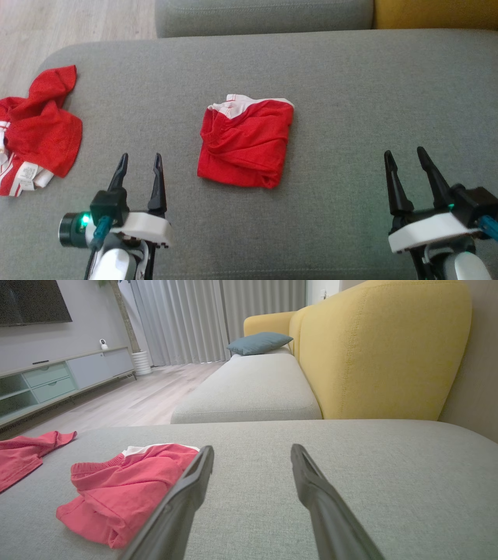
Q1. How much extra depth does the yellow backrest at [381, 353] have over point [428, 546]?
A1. It's 27.5 cm deeper.

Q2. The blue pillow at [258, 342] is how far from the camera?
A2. I'd say 164.8 cm.

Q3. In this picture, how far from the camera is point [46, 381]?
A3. 179.1 cm.

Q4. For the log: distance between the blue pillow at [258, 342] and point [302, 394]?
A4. About 115.1 cm apart.

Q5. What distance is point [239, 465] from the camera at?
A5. That's 32.7 cm.

